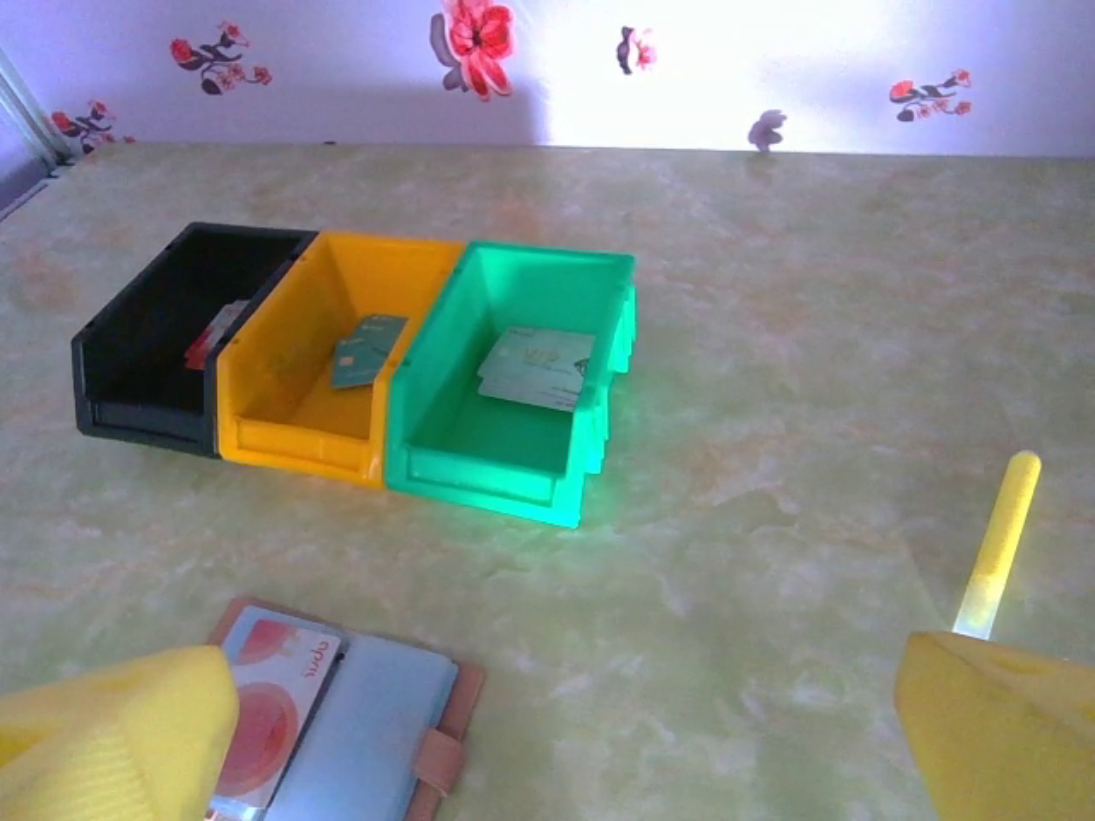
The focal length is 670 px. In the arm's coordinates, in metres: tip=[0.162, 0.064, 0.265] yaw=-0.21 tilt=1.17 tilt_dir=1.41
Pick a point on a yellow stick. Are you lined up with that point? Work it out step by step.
Yellow stick: pixel (986, 585)
Going straight down, the gripper lands: below the picture
Gap right in the picture ~ 0.194 m
Gap up in the picture ~ 0.125 m
Picture right, in the arm's axes = (cos(yaw), sin(yaw)) = (cos(-0.21), sin(-0.21)) = (0.978, -0.208)
Picture up, in the arm's axes = (-sin(yaw), cos(yaw)) = (0.208, 0.978)
Move = gap right * picture right + gap up * picture up = 0.194 * (0.978, -0.208) + 0.125 * (0.208, 0.978) = (0.216, 0.082) m
Goal = tip + move = (0.162, 0.064) + (0.216, 0.082) = (0.378, 0.146) m
Distance to move = sqrt(0.216**2 + 0.082**2) = 0.231 m
Lined up (within 0.02 m)? 0.231 >= 0.02, so no
